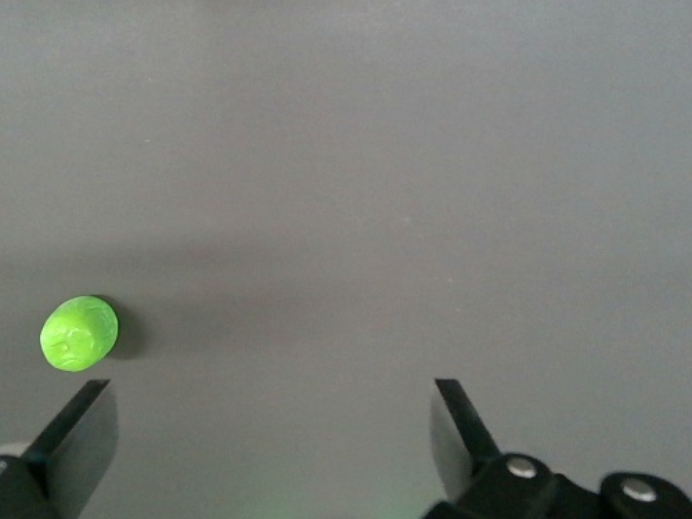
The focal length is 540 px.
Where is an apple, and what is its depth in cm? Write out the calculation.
Location: (80, 332)
Edge pixels: (55, 310), (103, 357)
Size in pixels = √((103 - 55)² + (357 - 310)²) = 67 px
Real size ≈ 7.3 cm
Distance from the camera = focal length × real size / size in pixels = 540 × 7.3 / 67 = 58.8 cm
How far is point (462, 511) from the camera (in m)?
0.09
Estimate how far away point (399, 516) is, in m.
0.67
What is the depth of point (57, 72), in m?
0.56
